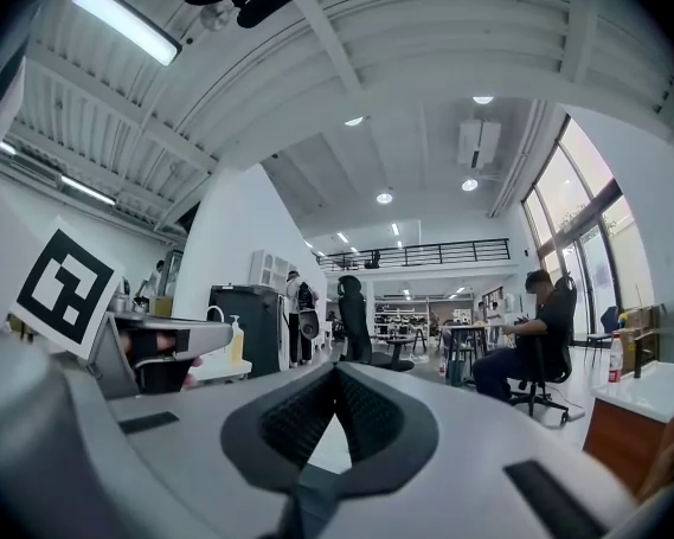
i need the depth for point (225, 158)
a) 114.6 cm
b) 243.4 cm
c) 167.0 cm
c)
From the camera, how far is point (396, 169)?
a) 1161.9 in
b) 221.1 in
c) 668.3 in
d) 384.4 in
b)
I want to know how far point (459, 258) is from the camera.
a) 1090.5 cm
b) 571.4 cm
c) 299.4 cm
b)
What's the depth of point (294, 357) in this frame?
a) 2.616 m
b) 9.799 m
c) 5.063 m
a)
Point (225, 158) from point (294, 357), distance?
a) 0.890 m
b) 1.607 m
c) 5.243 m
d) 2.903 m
d)
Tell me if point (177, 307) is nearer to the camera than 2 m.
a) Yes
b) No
a)
